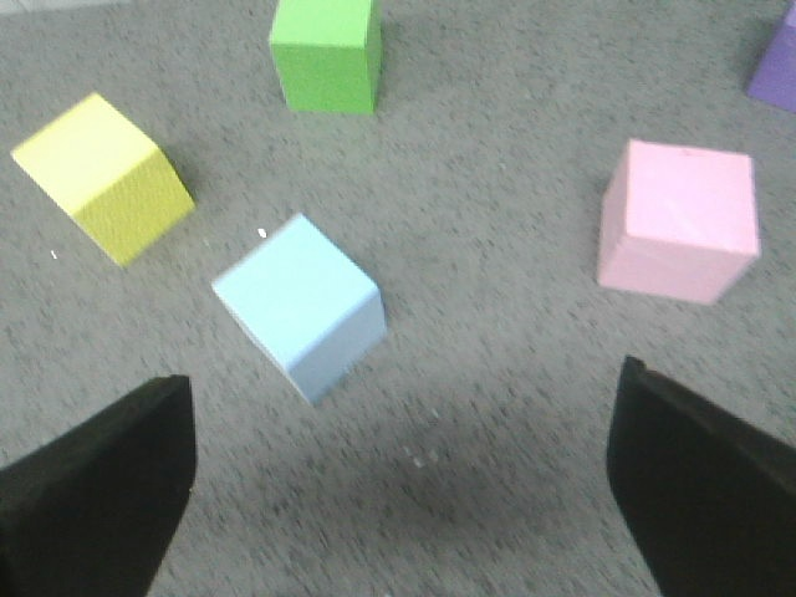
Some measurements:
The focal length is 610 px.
What's the minimum gripper opening that fits around the blue block seen at x=300, y=297? Roughly is fine. Write numbers in words. -> eight centimetres
